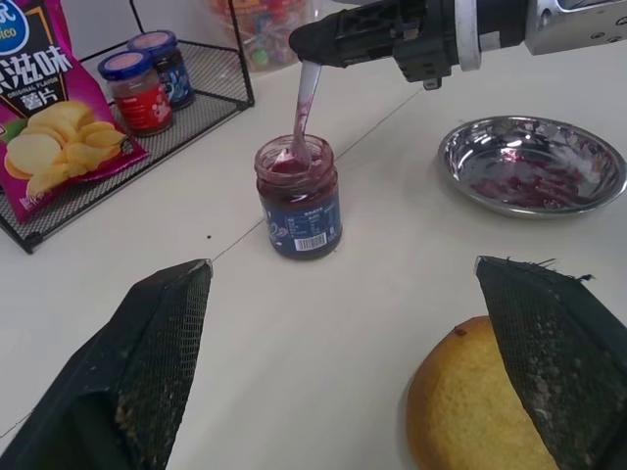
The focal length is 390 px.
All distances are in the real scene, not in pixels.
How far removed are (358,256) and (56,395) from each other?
0.255 m

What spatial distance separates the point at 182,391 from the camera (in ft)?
0.261

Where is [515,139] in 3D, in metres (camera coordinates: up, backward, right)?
(0.090, -0.358, 0.186)

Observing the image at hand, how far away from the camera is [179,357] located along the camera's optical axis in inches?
3.07

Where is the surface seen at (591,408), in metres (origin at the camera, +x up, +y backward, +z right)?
(-0.028, -0.063, 0.045)

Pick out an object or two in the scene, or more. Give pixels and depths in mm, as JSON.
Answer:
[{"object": "spoon", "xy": [302, 117], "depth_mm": 265}, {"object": "jam", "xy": [295, 171], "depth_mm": 256}, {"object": "open jar", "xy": [299, 201], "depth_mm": 260}]

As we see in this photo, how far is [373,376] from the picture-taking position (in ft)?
0.756

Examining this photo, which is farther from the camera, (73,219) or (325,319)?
(73,219)

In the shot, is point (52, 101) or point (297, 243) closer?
point (297, 243)

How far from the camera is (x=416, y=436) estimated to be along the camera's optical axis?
0.617 ft

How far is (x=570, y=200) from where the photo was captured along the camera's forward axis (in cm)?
30.6

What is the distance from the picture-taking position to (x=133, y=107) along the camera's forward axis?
1.453 feet

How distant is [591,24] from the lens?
194 mm

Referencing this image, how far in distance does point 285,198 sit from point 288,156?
0.097 feet

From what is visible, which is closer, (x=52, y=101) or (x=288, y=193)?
(x=288, y=193)

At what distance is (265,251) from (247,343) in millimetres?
83

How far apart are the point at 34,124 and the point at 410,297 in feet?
1.119

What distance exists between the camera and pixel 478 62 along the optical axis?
0.719ft
